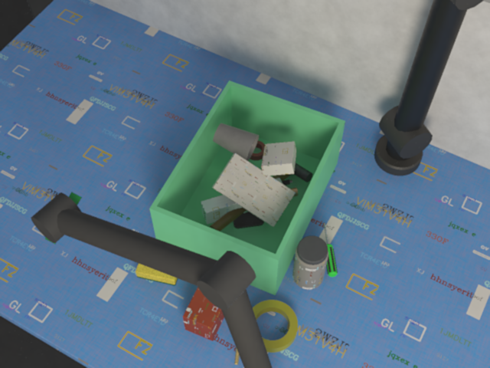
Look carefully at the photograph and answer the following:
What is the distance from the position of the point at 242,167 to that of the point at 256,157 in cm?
17.2

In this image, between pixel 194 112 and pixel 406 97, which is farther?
pixel 194 112

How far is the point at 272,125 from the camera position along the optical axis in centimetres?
175.4

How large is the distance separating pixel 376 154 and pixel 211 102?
46.2 cm

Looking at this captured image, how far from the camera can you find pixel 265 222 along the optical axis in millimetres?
1679

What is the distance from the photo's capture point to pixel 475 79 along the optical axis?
1575 millimetres

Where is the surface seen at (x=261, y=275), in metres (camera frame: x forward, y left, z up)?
(1.528, -0.036, -0.199)

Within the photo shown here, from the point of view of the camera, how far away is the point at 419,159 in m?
1.744

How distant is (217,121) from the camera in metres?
1.700

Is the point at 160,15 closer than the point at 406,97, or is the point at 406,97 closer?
the point at 406,97

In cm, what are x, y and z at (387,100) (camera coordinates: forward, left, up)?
(177.4, -35.9, 21.0)

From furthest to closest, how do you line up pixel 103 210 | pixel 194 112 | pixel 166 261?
pixel 194 112
pixel 103 210
pixel 166 261

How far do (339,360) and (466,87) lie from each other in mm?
680

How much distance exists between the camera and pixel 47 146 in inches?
71.14

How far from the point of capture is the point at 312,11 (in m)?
1.674

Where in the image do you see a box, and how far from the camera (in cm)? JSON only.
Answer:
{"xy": [279, 159], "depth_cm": 159.7}

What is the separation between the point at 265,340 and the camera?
4.906 ft

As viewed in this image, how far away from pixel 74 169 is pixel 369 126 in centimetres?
76.9
